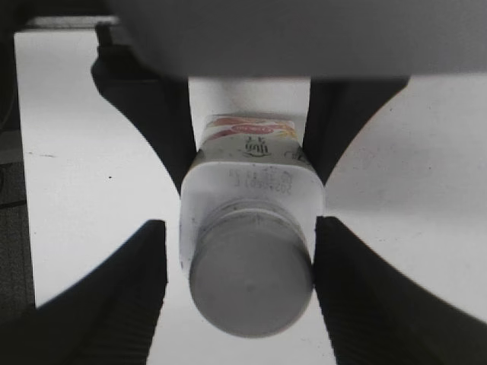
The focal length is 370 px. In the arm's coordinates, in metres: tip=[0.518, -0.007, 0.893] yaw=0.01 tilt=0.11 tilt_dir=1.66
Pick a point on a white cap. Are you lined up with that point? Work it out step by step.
White cap: at (251, 281)
Spot straight below the gripper: (241, 246)
Error right in the picture ≈ 0.003 m
Error up in the picture ≈ -0.008 m
Picture right, in the arm's axes = (cos(yaw), sin(yaw)) = (cos(0.01), sin(0.01)) = (1.000, 0.010)
Picture up, in the arm's axes = (-sin(yaw), cos(yaw)) = (-0.010, 1.000)
Move = error right · picture right + error up · picture up = 0.003 · (1.000, 0.010) + (-0.008) · (-0.010, 1.000) = (0.003, -0.008) m
New position = tip + move = (0.518, -0.007) + (0.003, -0.008) = (0.521, -0.015) m
Length of the move = √(0.003² + (-0.008)²) = 0.009 m
Lined up (within 0.02 m)? 0.009 < 0.02, so yes
